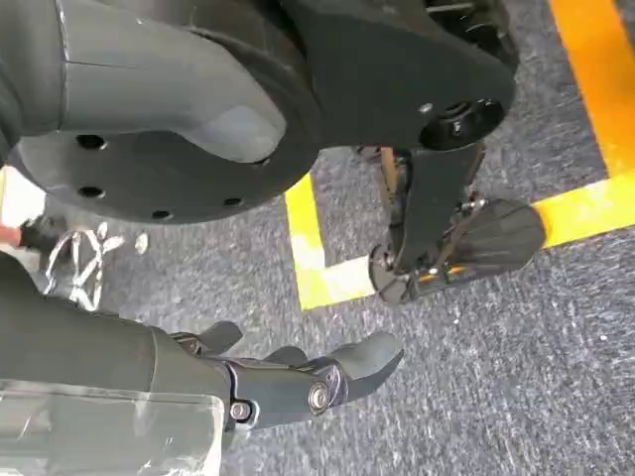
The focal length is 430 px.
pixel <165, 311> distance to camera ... 94 centimetres
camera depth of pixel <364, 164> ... 74 centimetres
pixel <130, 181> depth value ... 16 centimetres
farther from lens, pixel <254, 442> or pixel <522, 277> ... pixel <254, 442>
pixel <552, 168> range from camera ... 57 centimetres
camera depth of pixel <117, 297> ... 103 centimetres
